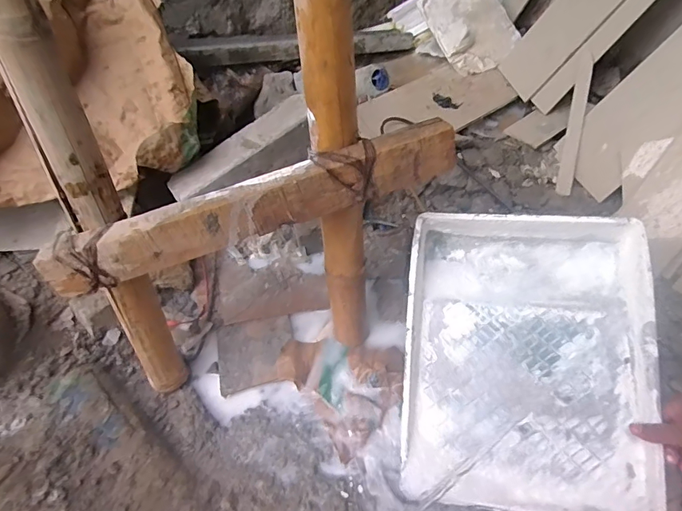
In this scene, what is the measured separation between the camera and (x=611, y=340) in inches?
22.57

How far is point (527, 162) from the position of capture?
885 millimetres

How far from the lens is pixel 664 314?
72.1cm

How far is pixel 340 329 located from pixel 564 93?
684 mm

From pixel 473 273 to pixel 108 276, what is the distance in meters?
0.48

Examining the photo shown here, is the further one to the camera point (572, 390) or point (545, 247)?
point (545, 247)

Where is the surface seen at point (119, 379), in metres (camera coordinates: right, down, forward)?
(-0.343, 0.192, 0.694)

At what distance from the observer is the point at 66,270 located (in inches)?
18.79

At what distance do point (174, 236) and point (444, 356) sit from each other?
1.225 feet

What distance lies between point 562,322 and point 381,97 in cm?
58.3

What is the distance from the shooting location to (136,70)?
0.78 m

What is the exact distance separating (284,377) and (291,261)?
221mm

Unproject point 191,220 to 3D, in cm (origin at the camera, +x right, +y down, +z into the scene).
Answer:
(-16.0, -3.7, 47.9)

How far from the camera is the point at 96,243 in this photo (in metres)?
0.47

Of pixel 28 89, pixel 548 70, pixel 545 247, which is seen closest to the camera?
pixel 28 89

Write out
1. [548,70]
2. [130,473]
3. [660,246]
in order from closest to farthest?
[130,473]
[660,246]
[548,70]

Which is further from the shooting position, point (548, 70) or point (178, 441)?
point (548, 70)

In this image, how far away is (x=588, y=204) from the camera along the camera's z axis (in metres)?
0.83

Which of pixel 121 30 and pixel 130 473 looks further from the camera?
pixel 121 30

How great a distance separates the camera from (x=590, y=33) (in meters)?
0.87

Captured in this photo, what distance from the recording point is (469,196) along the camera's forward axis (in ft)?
2.76

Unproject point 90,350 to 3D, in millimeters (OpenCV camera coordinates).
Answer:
(-405, 154, 726)

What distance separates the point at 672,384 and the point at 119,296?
0.81 m
